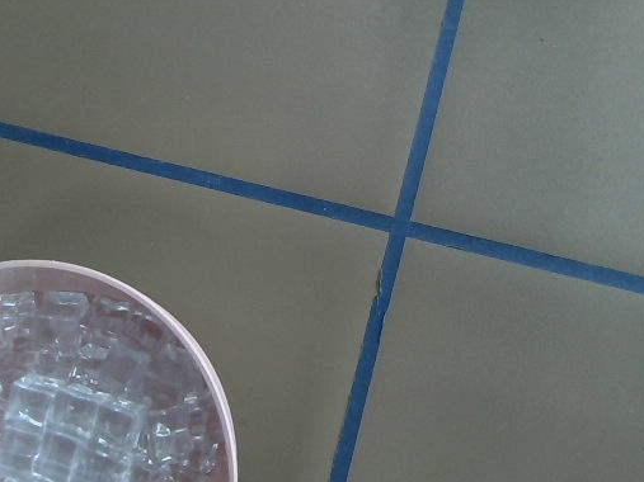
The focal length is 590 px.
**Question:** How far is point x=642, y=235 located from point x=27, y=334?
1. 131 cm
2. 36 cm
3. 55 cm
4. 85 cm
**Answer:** 2

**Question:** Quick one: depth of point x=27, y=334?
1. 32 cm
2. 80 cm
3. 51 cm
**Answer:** 1

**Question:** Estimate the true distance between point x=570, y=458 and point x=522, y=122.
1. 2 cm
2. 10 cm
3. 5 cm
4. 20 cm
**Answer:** 4

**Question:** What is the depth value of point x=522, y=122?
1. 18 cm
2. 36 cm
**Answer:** 2

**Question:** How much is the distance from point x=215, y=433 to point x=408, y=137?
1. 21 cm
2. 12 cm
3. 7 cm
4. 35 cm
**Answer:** 1

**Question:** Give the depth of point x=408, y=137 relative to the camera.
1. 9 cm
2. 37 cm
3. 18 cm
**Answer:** 2

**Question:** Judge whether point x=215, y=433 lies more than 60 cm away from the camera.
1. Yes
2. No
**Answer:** 2

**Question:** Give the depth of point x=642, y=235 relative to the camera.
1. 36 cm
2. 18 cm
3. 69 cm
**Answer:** 1

